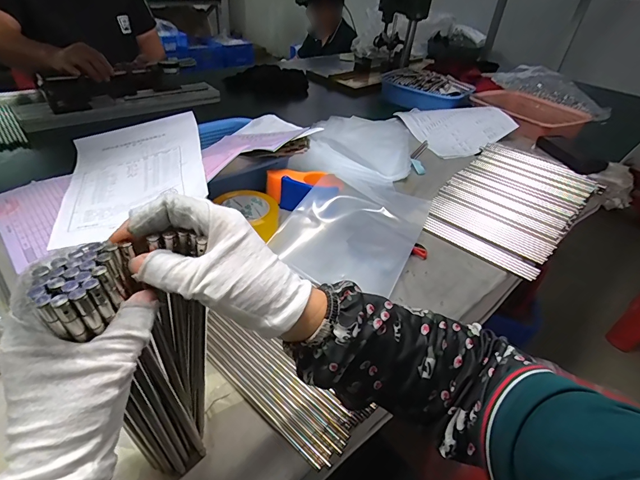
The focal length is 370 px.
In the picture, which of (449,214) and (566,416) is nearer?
(566,416)

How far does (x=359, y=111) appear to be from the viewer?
4.086 ft

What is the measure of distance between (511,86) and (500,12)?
49.9cm

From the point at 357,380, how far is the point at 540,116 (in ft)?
3.709

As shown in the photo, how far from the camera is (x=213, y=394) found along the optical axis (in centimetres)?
38.8

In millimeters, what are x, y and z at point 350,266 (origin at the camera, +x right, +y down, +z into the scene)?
(46, 39, 558)

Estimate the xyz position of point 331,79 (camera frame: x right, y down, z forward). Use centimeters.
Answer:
(4.0, -55.4, 128.1)

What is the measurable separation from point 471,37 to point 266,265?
1775mm

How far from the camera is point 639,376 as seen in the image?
1.364 metres

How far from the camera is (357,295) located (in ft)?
0.899

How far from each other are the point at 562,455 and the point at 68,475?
27.0cm

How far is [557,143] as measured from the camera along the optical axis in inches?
33.95

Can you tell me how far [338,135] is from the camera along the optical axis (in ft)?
2.994

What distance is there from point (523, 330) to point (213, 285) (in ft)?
4.929

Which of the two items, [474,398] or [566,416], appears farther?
[474,398]

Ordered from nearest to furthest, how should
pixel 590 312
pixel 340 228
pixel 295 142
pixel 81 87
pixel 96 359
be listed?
pixel 96 359
pixel 340 228
pixel 295 142
pixel 81 87
pixel 590 312

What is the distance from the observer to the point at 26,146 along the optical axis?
79.6 centimetres

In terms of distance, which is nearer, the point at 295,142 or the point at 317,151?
the point at 295,142

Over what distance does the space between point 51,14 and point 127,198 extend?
961mm

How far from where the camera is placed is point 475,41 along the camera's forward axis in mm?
1619

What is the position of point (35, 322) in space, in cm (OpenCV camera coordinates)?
(-15.0, 4.3, 19.8)

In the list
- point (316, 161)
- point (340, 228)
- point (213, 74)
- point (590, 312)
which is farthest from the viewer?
point (590, 312)

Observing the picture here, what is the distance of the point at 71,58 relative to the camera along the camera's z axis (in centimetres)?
87.8
